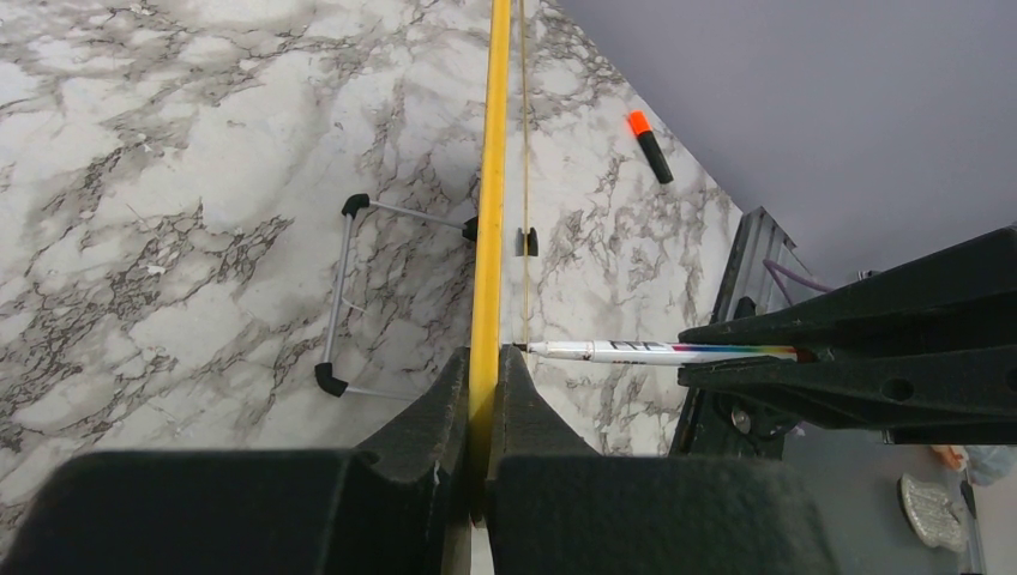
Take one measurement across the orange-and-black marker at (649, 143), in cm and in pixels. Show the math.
Physical size ≈ 11.0 cm
Opposite edges: (633, 111), (668, 182)
Apparent size = √((668 - 633)² + (182 - 111)²) = 79 px
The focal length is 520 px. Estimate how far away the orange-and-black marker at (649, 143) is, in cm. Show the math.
Depth = focal length · physical size / apparent size = 520 · 11.0 / 79 = 72.4 cm
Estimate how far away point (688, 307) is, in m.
0.608
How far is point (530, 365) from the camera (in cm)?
43.9
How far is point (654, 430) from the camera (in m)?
0.492
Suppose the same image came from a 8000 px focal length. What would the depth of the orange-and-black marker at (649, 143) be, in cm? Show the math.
Depth = focal length · physical size / apparent size = 8000 · 11.0 / 79 = 1113.9 cm
